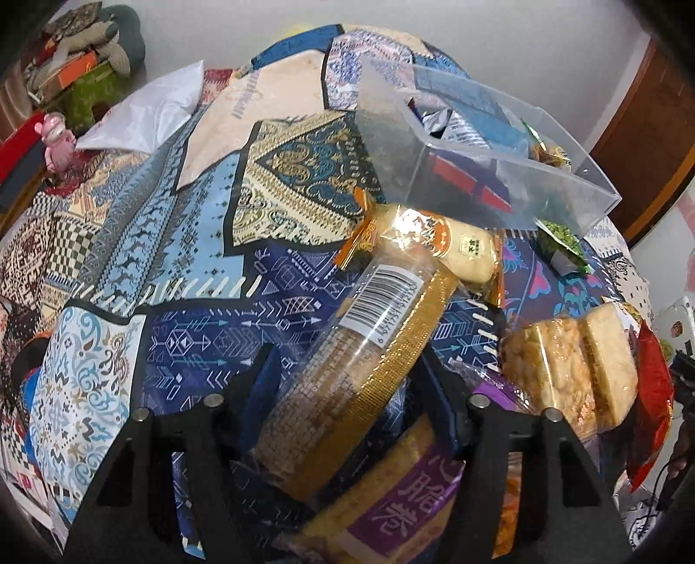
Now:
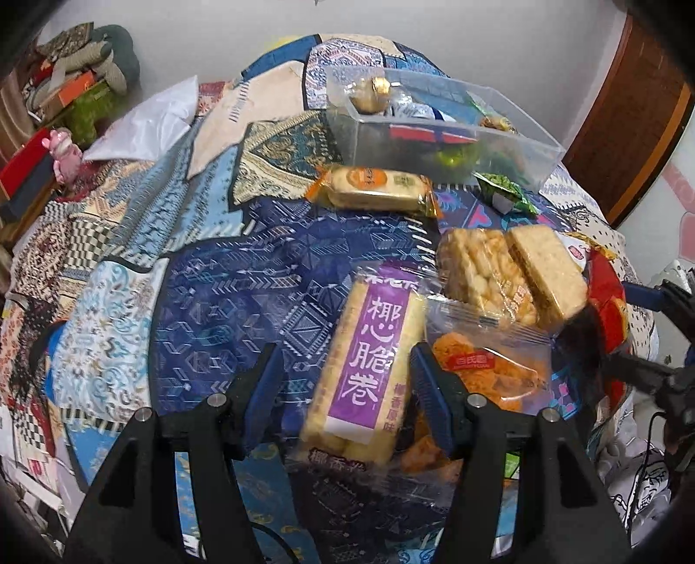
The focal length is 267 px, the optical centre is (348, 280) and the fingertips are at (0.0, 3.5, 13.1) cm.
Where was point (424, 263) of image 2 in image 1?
[486, 355]
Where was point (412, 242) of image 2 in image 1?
[473, 325]
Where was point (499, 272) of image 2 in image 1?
[572, 379]
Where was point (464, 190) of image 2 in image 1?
[521, 239]
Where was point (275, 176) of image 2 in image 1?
[289, 203]
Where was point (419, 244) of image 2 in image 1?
[480, 327]
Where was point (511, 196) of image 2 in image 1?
[575, 259]
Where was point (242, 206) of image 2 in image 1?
[244, 250]
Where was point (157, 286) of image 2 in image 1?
[133, 358]
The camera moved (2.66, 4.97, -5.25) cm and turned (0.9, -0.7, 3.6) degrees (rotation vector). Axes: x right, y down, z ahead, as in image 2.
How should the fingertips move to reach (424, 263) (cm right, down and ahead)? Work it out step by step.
Match in image 1: (486, 355)
Lens distortion: too large to triangulate
Estimated depth ≈ 17.6 cm
Right of the camera ≈ 5.2 cm
Down from the camera ≈ -1.2 cm
Offset = (right, down, depth) - fingertips = (5.2, -1.2, 17.6) - (0.0, 3.5, 13.1) = (5.2, -4.7, 4.5) cm
Would the fingertips close on that exact spot? no
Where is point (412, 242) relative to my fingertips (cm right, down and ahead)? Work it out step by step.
Match in image 1: (473, 325)
Lens distortion: small
Without the rotation = (473, 325) rotated by (-0.9, 0.7, -3.6) degrees = (480, 321)
Disparity in y = 321 - 242 = 79 px
Pixels from centre = 321 - 280 = 41 px
Depth = (focal length · move down - pixels from centre · move ahead) / disparity = (267 · 4.97 - 41 · (-5.25)) / 79 = (1326.99 - (-215.25)) / 79 = 1542.24 / 79 = 19.5 cm
Right of the camera ≈ 4.8 cm
Down from the camera ≈ -2.9 cm
Offset = (right, down, depth) - fingertips = (4.8, -2.9, 19.5) - (0.0, 3.5, 13.1) = (4.8, -6.4, 6.4) cm
Would the fingertips close on that exact spot? no
